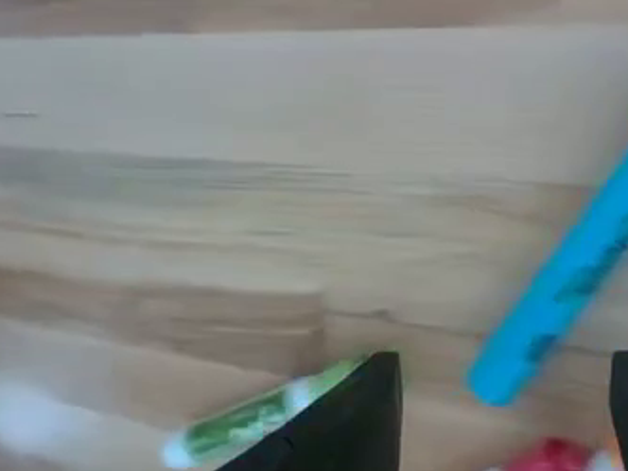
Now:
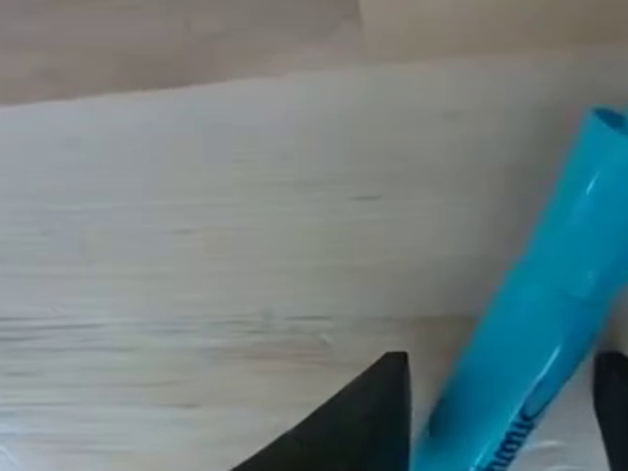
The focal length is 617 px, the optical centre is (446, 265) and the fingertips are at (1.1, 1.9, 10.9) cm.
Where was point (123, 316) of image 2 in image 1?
[372, 170]
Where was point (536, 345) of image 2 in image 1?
out of view
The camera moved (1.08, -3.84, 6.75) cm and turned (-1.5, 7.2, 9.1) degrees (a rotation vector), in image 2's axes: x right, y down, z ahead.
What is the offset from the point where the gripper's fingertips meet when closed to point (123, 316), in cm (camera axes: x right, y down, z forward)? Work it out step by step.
Match in image 1: (372, 170)
Lens distortion: small
Corrected for the turn = (372, 170) rotated by (1.5, -7.2, -9.1) degrees = (276, 170)
Shift in x = 276 − 123 = 153 px
Pixels from centre = 276 − 446 = -170 px
Depth = (focal length × move right − pixels from centre × move ahead) ÷ shift = (617 × 1.08 − (-170) × 6.75) ÷ 153 = (666.36 − (-1147.5)) ÷ 153 = 1813.86 ÷ 153 = 11.9 cm
Right of the camera = (x − centre x) × depth ÷ focal length = (123 − 446) × 11.9 ÷ 617 = -6.2 cm
Down from the camera = (y − centre y) × depth ÷ focal length = (316 − 265) × 11.9 ÷ 617 = 1.0 cm
Offset = (right, down, depth) − fingertips = (-6.2, 1.0, 11.9) − (1.1, 1.9, 10.9) = (-7.3, -0.9, 1.0) cm
If I closed now, would that point be between the fingertips? no
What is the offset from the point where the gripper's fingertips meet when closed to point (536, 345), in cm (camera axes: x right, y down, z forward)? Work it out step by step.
Match in image 1: out of view, so can't triangulate
Depth by eye ≈ 8.2 cm
Right of the camera = (x − centre x) × depth ÷ focal length = (536 − 446) × 8.2 ÷ 617 = 1.2 cm
Down from the camera = (y − centre y) × depth ÷ focal length = (345 − 265) × 8.2 ÷ 617 = 1.1 cm
Offset = (right, down, depth) − fingertips = (1.2, 1.1, 8.2) − (1.1, 1.9, 10.9) = (0.1, -0.8, -2.7) cm
If I closed now, would that point be between the fingertips? maybe
